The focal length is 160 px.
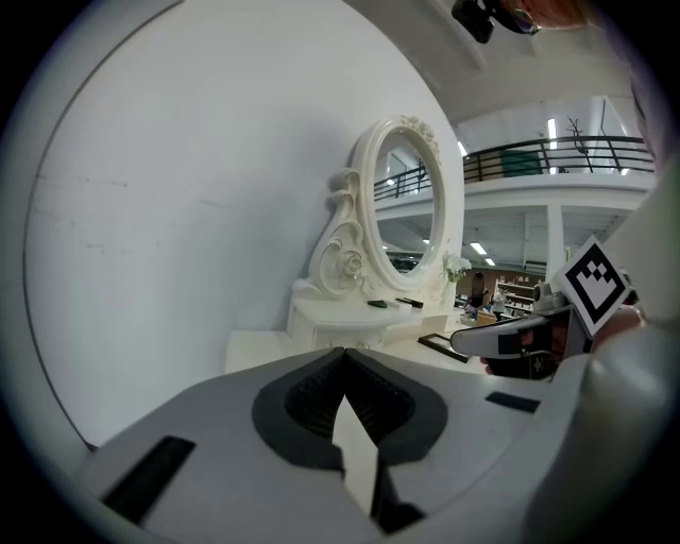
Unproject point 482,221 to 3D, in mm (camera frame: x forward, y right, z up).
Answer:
(2768, 3079, 1055)

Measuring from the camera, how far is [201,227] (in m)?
0.251

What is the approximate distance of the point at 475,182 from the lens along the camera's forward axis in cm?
241.9

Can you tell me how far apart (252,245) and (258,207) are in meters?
0.085

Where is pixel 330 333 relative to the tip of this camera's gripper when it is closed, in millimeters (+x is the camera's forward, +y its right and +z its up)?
(139, -27, -50)

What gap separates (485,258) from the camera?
3.912 m

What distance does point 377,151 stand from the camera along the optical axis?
0.382 metres

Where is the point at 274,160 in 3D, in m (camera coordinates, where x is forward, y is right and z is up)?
(0.312, -0.157, 0.251)

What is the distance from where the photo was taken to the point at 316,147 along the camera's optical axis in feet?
1.179

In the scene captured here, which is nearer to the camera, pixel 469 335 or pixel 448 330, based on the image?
pixel 469 335

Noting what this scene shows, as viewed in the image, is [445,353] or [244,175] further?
[445,353]

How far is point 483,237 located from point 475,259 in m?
1.008

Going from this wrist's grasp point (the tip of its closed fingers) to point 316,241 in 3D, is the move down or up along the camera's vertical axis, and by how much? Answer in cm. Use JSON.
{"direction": "up", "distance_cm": 12.3}

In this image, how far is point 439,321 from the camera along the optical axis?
565 mm

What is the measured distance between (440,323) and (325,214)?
58.5cm

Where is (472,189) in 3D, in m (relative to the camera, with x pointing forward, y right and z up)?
(2.325, 2.430, 1.500)

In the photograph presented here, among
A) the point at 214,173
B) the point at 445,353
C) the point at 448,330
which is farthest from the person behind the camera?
the point at 448,330

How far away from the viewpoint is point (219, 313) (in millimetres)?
280

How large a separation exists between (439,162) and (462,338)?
78.4 cm

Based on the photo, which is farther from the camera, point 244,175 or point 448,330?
point 448,330

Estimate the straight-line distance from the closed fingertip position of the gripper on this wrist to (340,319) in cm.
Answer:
15.1

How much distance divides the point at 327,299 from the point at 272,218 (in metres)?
0.225

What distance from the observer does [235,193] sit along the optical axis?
0.918 ft

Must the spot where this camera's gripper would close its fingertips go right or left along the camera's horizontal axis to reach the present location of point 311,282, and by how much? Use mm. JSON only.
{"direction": "left", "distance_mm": 77}

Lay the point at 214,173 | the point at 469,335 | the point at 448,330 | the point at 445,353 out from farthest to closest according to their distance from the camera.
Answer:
the point at 448,330 → the point at 445,353 → the point at 214,173 → the point at 469,335

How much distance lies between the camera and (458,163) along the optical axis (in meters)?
0.873

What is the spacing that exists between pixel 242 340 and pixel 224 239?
8.11 inches
